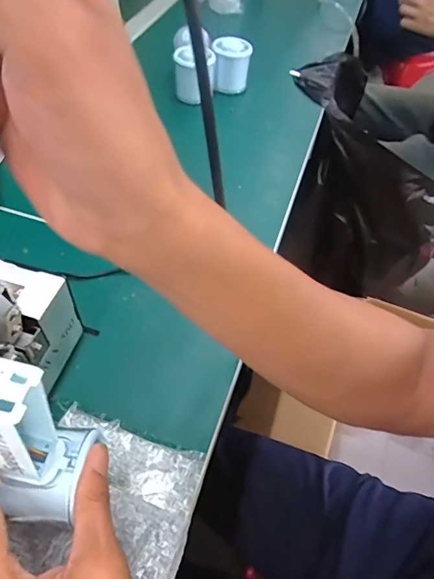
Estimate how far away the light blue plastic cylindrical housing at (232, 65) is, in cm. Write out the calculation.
Opposite edges: (232, 36), (232, 95)
Physical size ≈ 8.7 cm
Apparent size = 95 - 36 = 59 px
Focal length ≈ 420 px
Depth = focal length × physical size / apparent size = 420 × 8.7 / 59 = 61.9 cm
